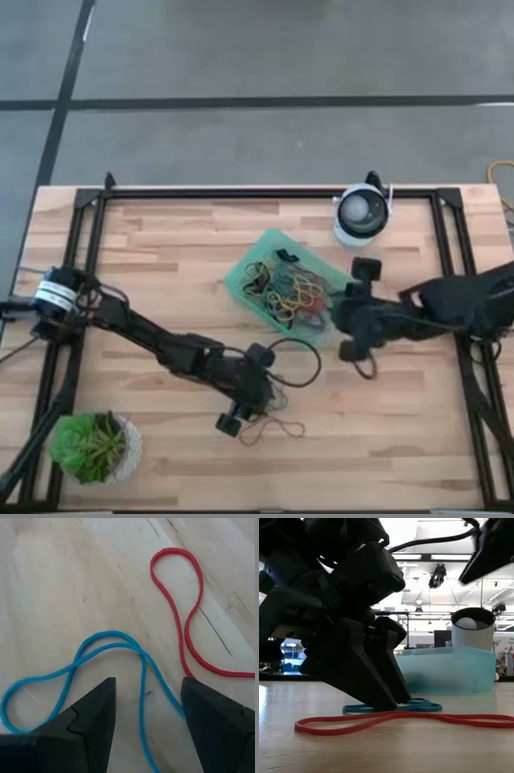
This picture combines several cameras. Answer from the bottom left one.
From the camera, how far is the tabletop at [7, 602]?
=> About 13.4 cm from the camera.
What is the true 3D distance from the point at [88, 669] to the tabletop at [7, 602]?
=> That's roughly 6.5 cm.
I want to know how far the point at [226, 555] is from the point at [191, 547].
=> Close to 2.2 cm.
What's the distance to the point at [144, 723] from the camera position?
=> Approximately 10.4 cm.
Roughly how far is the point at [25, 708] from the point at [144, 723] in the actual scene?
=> Close to 5.7 cm.
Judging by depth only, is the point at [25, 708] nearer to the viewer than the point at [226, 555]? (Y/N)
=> Y
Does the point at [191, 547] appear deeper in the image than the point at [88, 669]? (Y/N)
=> Y
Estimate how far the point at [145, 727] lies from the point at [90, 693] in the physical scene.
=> roughly 3.4 cm
